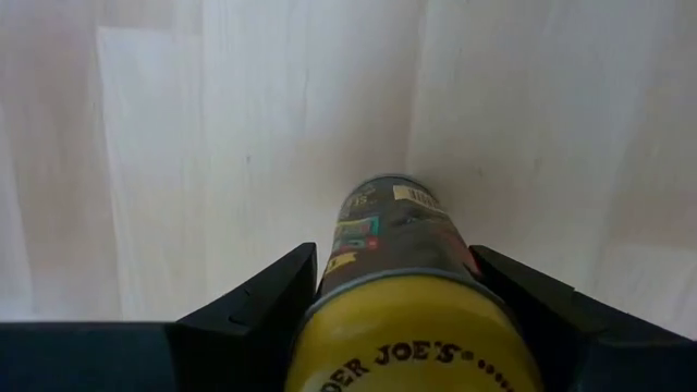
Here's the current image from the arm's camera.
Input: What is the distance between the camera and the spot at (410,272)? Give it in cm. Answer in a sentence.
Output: I'd say 6.8 centimetres.
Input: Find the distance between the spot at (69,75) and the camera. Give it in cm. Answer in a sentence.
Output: The camera is 15.4 centimetres from the spot at (69,75).
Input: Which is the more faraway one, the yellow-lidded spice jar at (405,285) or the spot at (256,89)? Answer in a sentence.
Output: My answer is the spot at (256,89).
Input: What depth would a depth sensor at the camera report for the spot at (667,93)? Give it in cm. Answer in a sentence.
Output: It's 14.3 centimetres away.
